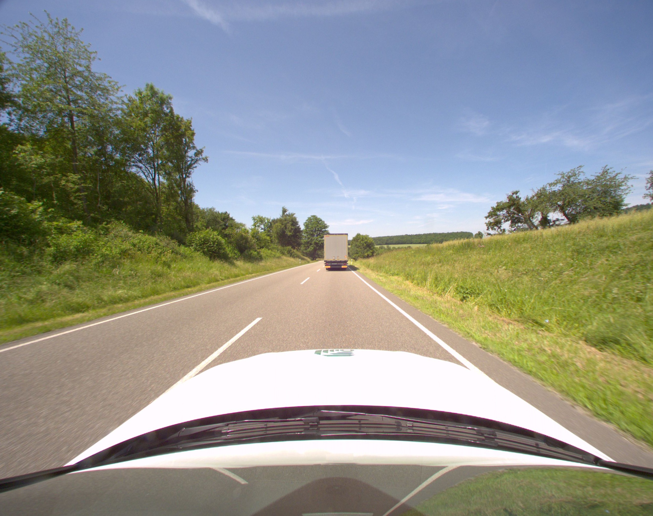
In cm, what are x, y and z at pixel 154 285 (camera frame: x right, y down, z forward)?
(-812, 133, 1120)

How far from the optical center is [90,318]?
245 inches

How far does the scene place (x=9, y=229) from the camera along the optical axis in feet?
33.0

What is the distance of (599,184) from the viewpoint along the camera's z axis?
29.9 metres

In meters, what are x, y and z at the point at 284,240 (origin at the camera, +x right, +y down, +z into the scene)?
(-12.60, -4.22, 66.41)

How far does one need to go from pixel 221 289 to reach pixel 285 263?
29.8 metres

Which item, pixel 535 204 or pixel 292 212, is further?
pixel 292 212

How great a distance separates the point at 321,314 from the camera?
6503 millimetres

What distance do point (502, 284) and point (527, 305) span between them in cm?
98

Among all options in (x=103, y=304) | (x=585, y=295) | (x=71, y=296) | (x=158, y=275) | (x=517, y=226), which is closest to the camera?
(x=585, y=295)

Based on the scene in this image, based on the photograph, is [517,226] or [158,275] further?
[517,226]

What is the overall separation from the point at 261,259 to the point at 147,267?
24.1 metres

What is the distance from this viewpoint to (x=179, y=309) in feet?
24.0

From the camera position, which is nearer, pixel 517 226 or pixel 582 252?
pixel 582 252

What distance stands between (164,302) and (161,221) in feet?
78.3

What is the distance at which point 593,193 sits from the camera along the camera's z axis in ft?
99.7

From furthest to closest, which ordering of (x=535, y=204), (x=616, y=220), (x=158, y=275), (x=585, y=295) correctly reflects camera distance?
(x=535, y=204), (x=158, y=275), (x=616, y=220), (x=585, y=295)

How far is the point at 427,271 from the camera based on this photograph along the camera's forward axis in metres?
12.4

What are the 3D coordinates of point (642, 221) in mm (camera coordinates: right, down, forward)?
(12241, -1351, 9619)

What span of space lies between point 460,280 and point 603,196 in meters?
36.5

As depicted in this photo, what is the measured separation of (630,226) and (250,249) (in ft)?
114

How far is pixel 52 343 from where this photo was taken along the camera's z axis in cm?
440

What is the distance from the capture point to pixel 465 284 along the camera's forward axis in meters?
8.08
